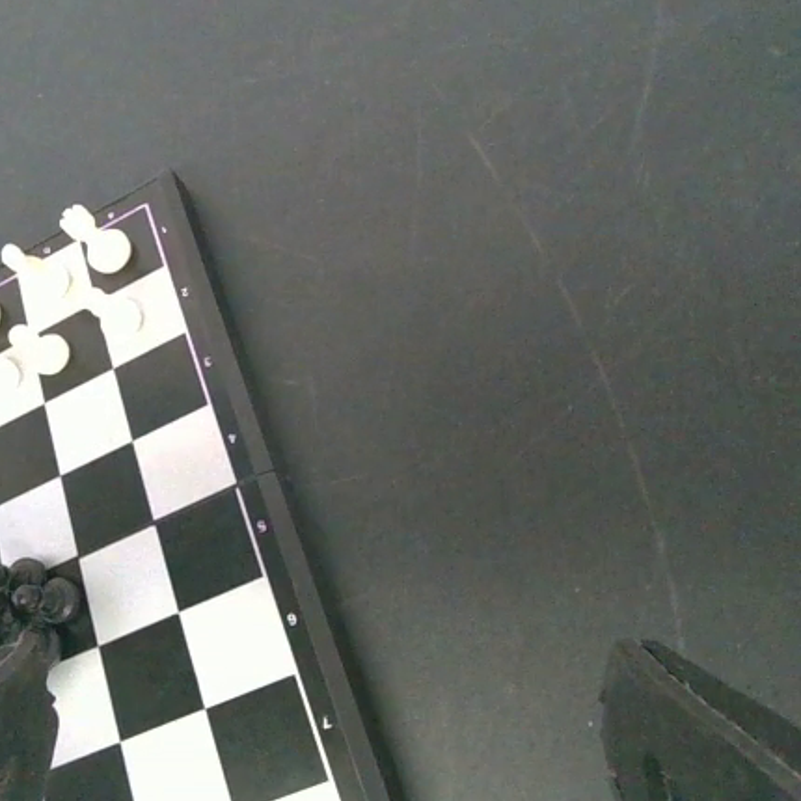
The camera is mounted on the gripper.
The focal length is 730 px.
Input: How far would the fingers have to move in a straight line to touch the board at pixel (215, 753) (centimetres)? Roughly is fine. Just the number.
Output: 15
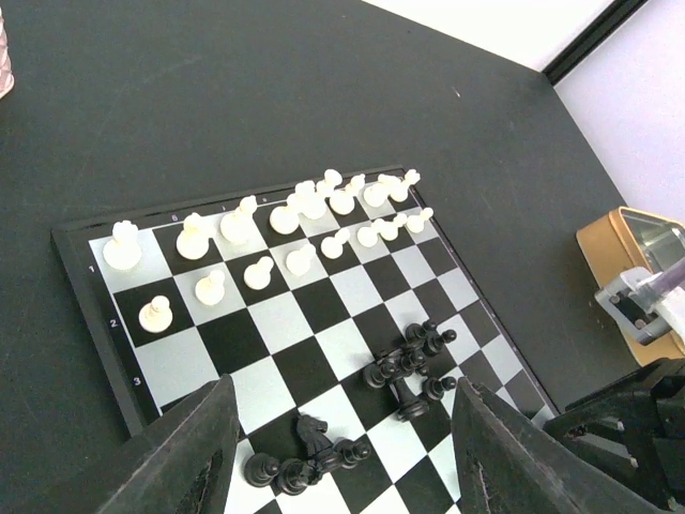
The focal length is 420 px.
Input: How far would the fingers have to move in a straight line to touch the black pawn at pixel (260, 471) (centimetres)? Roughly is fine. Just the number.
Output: 13
